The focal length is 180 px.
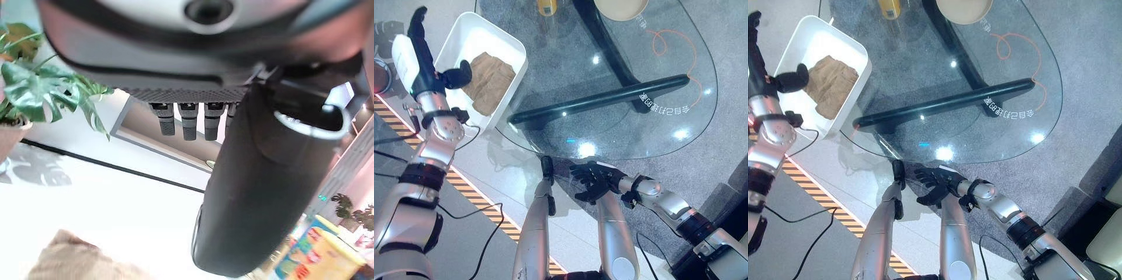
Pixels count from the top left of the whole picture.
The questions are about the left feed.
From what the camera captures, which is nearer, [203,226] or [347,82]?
[347,82]

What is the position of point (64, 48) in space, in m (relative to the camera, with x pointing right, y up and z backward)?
(-0.039, 0.029, -0.052)

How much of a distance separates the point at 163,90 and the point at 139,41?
0.073 feet

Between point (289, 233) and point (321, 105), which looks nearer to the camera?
point (321, 105)

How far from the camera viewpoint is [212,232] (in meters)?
0.093

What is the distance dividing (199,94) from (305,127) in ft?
0.133

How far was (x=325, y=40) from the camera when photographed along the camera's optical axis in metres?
0.047

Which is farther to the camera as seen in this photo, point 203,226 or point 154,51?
point 203,226

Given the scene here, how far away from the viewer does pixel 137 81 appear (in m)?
0.063

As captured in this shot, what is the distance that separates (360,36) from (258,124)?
36mm

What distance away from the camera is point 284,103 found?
0.060 metres

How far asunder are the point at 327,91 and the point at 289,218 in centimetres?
5.3

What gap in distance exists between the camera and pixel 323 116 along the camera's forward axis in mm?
63

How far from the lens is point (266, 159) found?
61 millimetres

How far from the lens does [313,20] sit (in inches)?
1.77

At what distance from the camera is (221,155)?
0.081 m

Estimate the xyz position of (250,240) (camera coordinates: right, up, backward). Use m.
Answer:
(0.026, -0.044, -0.086)
